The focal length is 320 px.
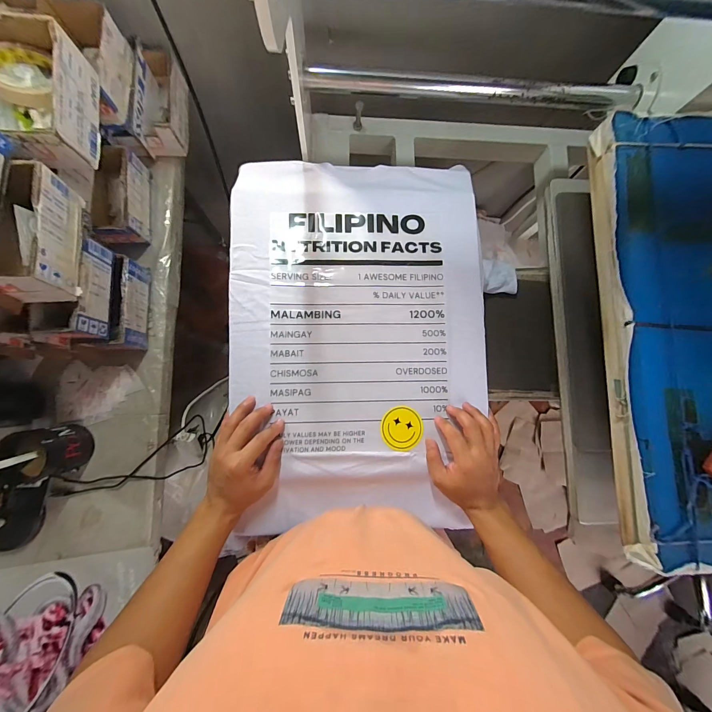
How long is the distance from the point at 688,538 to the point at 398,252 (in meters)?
0.525

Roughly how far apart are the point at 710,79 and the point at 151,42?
3.000ft

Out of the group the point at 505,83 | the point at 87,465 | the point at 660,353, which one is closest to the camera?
the point at 660,353

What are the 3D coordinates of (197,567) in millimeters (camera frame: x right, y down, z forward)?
(-194, 259, 386)

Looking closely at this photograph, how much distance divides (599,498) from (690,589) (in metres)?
1.626

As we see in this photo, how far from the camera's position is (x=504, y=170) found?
1.001 m

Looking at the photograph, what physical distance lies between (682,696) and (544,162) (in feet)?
7.523

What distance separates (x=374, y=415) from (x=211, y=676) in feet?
1.083

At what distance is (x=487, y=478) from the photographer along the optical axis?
0.444 meters

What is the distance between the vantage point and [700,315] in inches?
16.01

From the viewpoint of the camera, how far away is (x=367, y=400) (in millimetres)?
490

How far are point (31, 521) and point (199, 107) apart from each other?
2.755 ft

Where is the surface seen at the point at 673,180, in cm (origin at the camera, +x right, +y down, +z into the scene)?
(43.4, -24.1, 43.3)

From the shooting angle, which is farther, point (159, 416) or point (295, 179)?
point (159, 416)

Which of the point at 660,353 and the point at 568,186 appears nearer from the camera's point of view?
the point at 660,353

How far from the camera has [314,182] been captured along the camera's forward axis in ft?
1.738

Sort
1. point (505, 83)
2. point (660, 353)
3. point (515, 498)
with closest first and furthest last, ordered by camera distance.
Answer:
1. point (660, 353)
2. point (505, 83)
3. point (515, 498)

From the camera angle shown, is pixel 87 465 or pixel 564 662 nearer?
pixel 564 662

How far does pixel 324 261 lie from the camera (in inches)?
20.14

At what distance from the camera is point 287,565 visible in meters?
0.299

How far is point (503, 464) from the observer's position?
142.3 centimetres

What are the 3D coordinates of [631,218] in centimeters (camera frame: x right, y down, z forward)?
(37.4, -18.7, 42.9)

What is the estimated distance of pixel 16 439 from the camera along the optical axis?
506 millimetres
